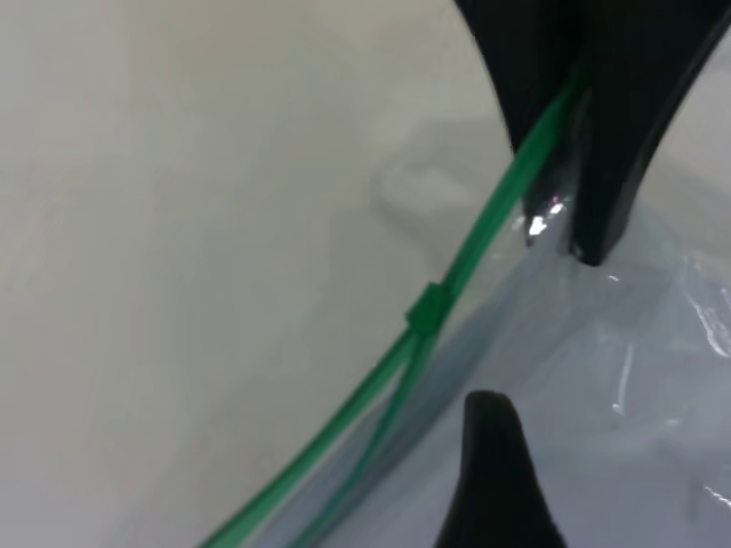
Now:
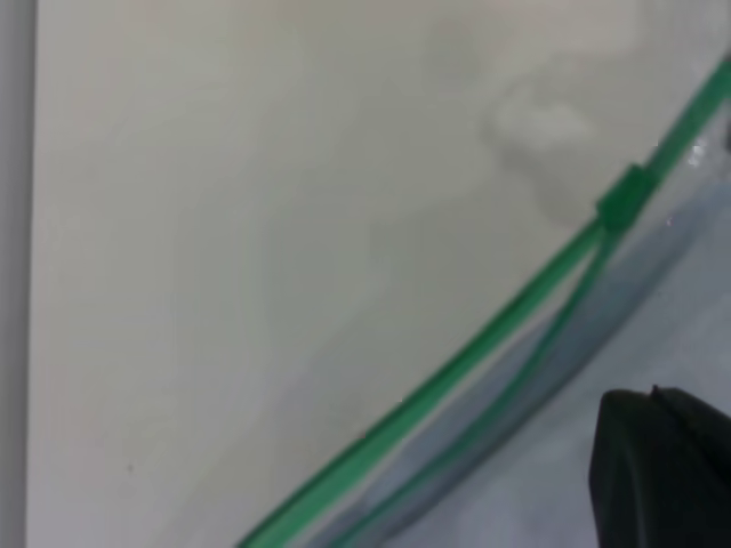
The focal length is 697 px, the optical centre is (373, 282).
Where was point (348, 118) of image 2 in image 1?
[244, 172]
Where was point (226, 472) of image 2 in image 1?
[135, 515]
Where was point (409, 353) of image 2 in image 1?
[303, 394]
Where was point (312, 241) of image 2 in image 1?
[212, 290]
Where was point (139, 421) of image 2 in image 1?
[52, 470]
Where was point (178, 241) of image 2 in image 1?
[85, 293]
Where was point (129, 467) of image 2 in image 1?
[43, 515]
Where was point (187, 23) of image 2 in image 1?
[90, 80]
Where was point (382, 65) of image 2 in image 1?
[274, 121]
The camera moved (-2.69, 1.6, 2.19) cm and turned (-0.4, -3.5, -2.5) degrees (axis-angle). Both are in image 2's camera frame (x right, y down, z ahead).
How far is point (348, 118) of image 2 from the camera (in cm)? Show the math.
Match in image 1: (244, 172)
Lens distortion: small
With the camera's turn undone = (244, 172) rotated by (0.4, 3.5, 2.5) degrees = (292, 163)
Parallax in x = 292 - 348 = -56 px
Pixels from centre = 292 - 373 = -81 px
Depth = (focal length * move right - pixels from centre * move ahead) / parallax = (697 * (-2.69) - (-81) * 2.19) / (-56) = (-1874.93 - (-177.39)) / (-56) = -1697.54 / (-56) = 30.3 cm
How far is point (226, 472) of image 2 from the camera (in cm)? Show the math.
Match in image 1: (135, 515)
Lens distortion: small
With the camera's turn undone = (135, 515) rotated by (0.4, 3.5, 2.5) degrees = (173, 496)
Parallax in x = 173 - 226 = -53 px
Pixels from centre = 173 - 373 = -200 px
Depth = (focal length * move right - pixels from centre * move ahead) / parallax = (697 * (-2.69) - (-200) * 2.19) / (-53) = (-1874.93 - (-438)) / (-53) = -1436.93 / (-53) = 27.1 cm
